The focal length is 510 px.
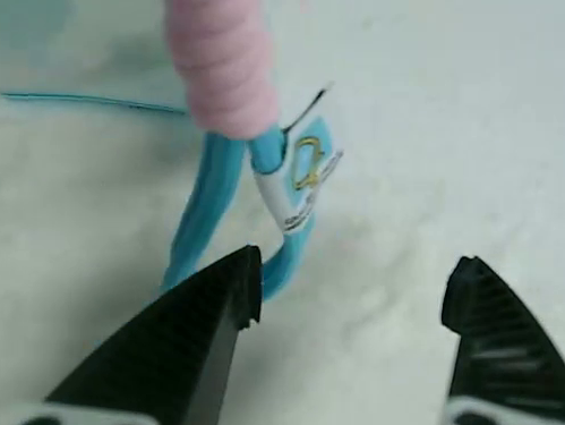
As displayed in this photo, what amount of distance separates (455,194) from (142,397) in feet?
0.505

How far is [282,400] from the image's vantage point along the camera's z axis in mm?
168

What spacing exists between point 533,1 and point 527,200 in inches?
4.67

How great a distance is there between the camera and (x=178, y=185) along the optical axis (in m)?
0.204

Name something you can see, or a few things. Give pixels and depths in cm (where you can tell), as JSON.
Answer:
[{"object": "pink wrap", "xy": [216, 42]}, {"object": "blue pull strap", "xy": [208, 196]}, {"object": "small tag", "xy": [305, 178], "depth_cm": 13.8}]

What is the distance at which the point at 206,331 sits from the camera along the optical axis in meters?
0.103

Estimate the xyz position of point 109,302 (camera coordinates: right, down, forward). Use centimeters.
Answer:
(-6.1, 3.1, 18.2)

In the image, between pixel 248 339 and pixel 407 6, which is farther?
pixel 407 6

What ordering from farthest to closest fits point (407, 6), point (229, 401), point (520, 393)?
point (407, 6) > point (229, 401) > point (520, 393)

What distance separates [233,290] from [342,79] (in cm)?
14.2

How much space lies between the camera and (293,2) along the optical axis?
9.94 inches

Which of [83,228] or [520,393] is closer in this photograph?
[520,393]

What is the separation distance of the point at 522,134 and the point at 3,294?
0.213 metres

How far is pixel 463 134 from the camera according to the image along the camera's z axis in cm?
21.6

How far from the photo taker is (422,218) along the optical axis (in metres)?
0.199

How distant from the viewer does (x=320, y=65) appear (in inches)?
9.21

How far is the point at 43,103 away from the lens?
0.222 meters

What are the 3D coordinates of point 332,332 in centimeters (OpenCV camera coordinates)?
(1.7, 4.1, 17.8)
